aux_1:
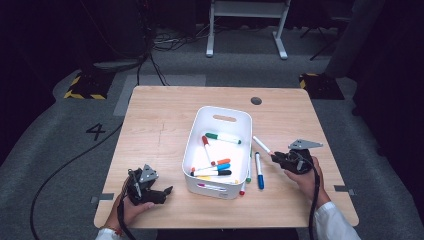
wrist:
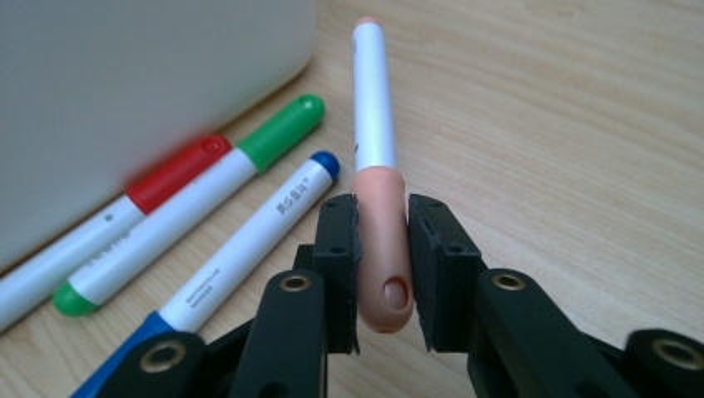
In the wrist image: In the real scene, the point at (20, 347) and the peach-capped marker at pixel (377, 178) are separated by 14.8 cm, point to point.
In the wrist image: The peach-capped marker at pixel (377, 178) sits 10.2 cm from the camera.
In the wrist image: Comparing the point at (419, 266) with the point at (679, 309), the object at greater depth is the point at (679, 309).
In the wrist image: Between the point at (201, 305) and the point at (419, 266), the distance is 8.3 cm.
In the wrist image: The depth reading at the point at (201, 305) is 12.7 cm.
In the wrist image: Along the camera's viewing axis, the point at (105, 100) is 12.5 cm out.
